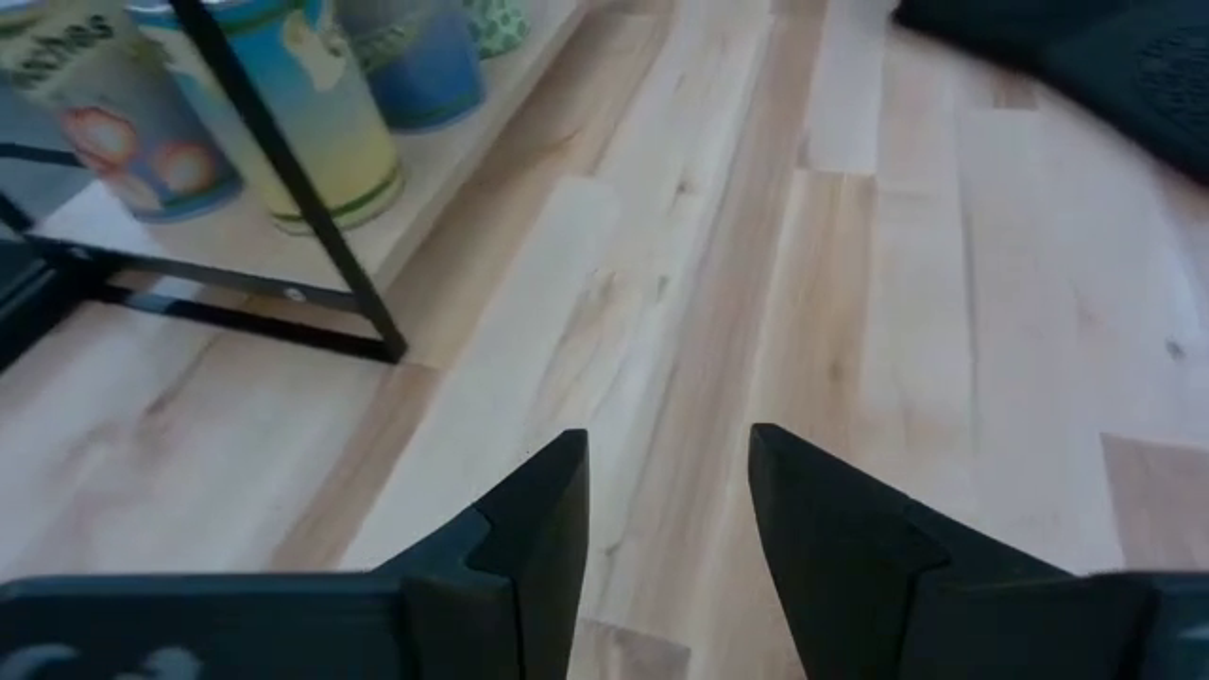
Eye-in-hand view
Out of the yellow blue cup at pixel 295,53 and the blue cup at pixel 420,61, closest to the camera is the yellow blue cup.
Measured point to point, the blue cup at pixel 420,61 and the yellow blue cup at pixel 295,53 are 8.2 centimetres apart.
